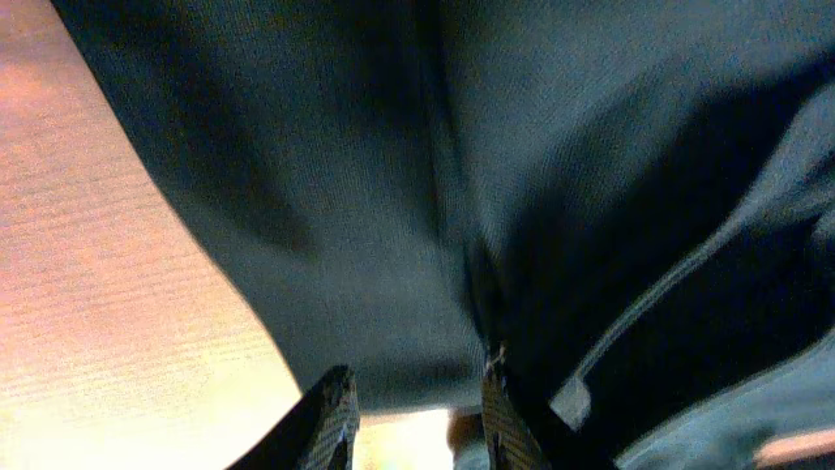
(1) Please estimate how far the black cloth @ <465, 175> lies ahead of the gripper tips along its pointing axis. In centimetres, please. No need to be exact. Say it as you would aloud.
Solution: Three centimetres.
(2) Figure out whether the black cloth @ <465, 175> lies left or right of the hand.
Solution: Right.
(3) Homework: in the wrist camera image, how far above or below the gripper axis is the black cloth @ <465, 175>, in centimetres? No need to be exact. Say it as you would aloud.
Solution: Up four centimetres.
